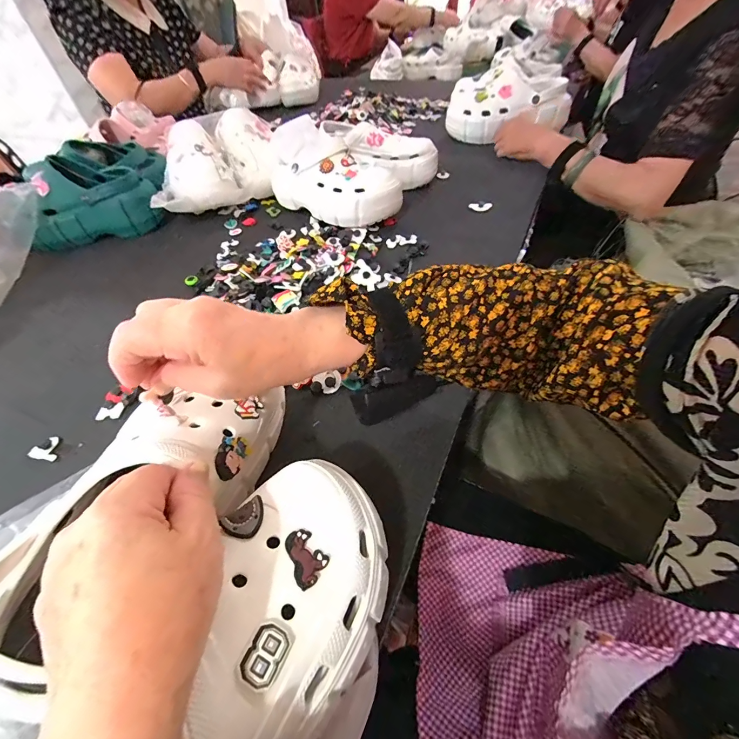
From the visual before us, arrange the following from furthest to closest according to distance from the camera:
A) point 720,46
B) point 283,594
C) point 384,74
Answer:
point 384,74, point 720,46, point 283,594

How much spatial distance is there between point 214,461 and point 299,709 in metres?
0.137

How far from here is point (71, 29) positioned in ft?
3.045

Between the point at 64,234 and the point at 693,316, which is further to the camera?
the point at 64,234

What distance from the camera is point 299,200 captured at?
0.618 m

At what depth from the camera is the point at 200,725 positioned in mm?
147

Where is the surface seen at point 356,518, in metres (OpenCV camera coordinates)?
(-0.008, 0.094, 0.221)

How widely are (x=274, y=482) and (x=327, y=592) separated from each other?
7.1cm

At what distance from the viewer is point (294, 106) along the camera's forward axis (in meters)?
1.174

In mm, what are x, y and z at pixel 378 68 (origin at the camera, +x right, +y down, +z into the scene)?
(46, -1469, 1712)

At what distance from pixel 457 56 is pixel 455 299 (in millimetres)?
2308

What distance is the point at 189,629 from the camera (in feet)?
0.446

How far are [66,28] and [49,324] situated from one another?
1.016 metres

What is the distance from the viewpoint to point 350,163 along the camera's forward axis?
1.895 ft

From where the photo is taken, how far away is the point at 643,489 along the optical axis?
537 mm

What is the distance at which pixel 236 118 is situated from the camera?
0.683 m

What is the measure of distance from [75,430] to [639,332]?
513 mm

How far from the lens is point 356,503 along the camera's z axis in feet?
0.752

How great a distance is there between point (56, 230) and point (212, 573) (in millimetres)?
722

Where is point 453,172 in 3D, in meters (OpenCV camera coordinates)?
(0.177, -0.414, 0.738)

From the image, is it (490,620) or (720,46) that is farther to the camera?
(720,46)

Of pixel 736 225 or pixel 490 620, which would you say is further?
pixel 736 225

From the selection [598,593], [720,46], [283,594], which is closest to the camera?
[283,594]
